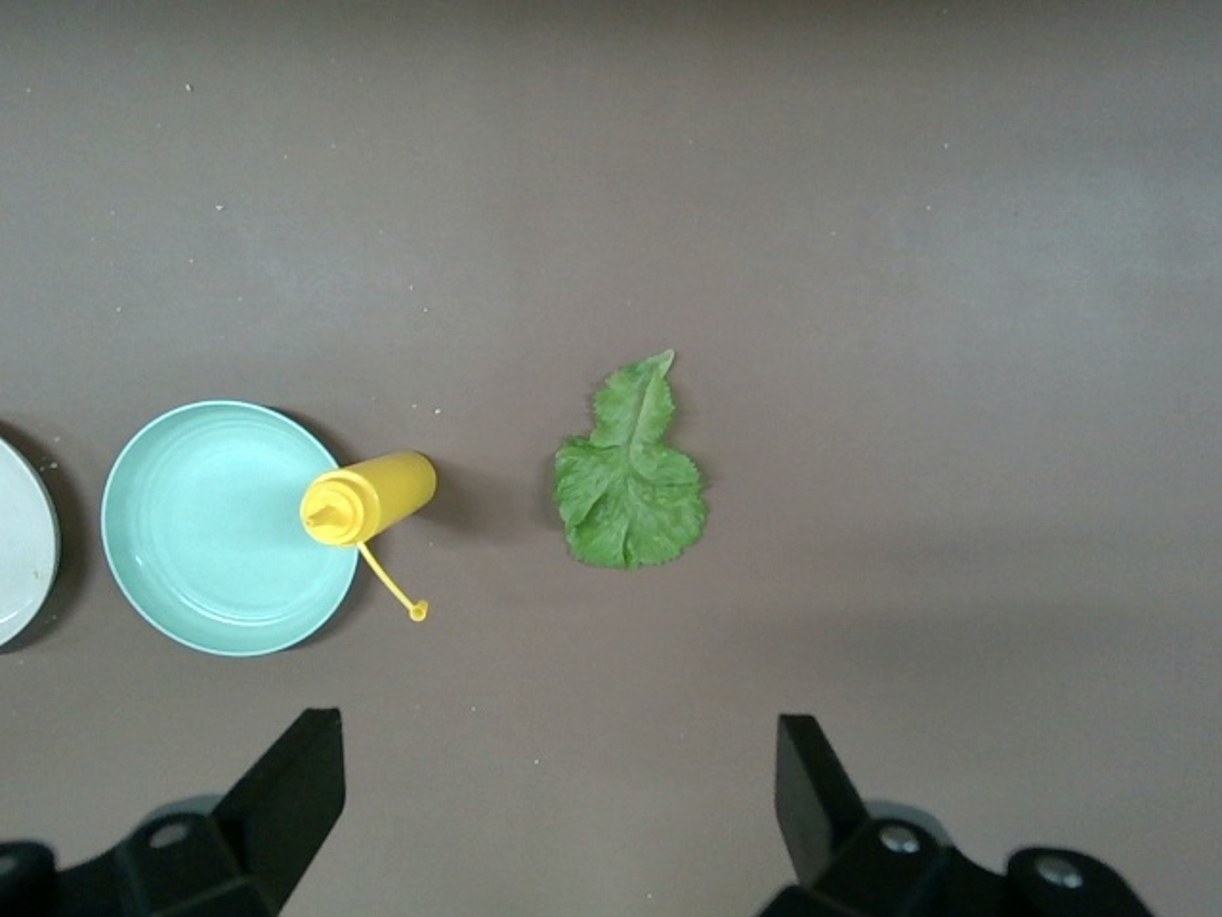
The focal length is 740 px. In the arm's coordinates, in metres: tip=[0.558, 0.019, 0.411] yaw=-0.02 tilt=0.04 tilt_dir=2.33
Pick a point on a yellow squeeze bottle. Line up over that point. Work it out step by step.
Yellow squeeze bottle: at (350, 505)
Where the gripper would land: (610, 492)
Offset right in the picture ≈ -0.146 m
Offset up in the picture ≈ 0.013 m
Picture right, in the arm's axes = (cos(yaw), sin(yaw)) = (cos(-0.02), sin(-0.02)) = (1.000, -0.020)
Picture up, in the arm's axes = (-sin(yaw), cos(yaw)) = (0.020, 1.000)
Move = offset right × picture right + offset up × picture up = -0.146 × (1.000, -0.020) + 0.013 × (0.020, 1.000) = (-0.146, 0.016) m
New position = tip + move = (0.558, 0.019) + (-0.146, 0.016) = (0.412, 0.035) m
Distance to move = √((-0.146)² + 0.016²) = 0.147 m
Lined up before the move (within 0.02 m)? 0.147 ≥ 0.02, so no
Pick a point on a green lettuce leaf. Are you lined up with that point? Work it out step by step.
Green lettuce leaf: at (631, 501)
Where the gripper would land: (610, 492)
Offset right in the picture ≈ 0.015 m
Offset up in the picture ≈ -0.007 m
Picture right, in the arm's axes = (cos(yaw), sin(yaw)) = (cos(-0.02), sin(-0.02)) = (1.000, -0.020)
Picture up, in the arm's axes = (-sin(yaw), cos(yaw)) = (0.020, 1.000)
Move = offset right × picture right + offset up × picture up = 0.015 × (1.000, -0.020) + (-0.007) × (0.020, 1.000) = (0.015, -0.007) m
New position = tip + move = (0.558, 0.019) + (0.015, -0.007) = (0.573, 0.012) m
Distance to move = √(0.015² + (-0.007)²) = 0.017 m
Lined up (within 0.02 m)? 0.017 < 0.02, so yes
